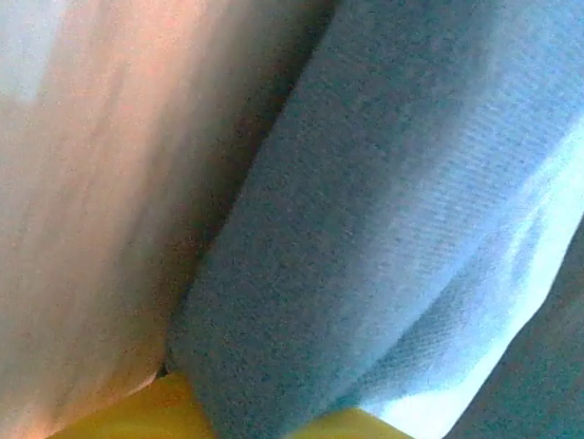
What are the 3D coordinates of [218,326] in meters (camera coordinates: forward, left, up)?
(0.074, 0.010, -0.014)

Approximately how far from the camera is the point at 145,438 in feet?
0.23

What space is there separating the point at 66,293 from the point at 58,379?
16 millimetres

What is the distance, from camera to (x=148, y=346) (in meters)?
0.09

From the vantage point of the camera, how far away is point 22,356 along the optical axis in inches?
2.53

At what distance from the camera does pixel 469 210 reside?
68 millimetres

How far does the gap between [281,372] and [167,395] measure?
0.066 feet

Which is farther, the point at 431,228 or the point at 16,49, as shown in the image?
the point at 431,228

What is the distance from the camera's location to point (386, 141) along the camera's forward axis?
0.06 m

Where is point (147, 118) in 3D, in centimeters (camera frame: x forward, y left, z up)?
(5.9, 1.6, 1.1)

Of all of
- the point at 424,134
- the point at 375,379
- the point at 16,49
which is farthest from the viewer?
the point at 375,379

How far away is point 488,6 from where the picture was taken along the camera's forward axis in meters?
0.06

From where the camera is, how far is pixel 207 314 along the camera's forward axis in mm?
76

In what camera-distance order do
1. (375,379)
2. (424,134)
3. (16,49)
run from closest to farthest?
(16,49) → (424,134) → (375,379)

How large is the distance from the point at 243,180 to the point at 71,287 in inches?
1.19

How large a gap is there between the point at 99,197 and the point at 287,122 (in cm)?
2.5

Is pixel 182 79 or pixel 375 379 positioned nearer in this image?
pixel 182 79

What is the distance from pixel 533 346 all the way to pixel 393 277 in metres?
0.35

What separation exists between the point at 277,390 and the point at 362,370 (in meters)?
0.01

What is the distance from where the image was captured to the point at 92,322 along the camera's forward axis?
7.2 centimetres

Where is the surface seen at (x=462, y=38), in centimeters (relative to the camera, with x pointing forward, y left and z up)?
(6.1, -1.8, 1.9)

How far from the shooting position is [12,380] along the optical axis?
65 mm
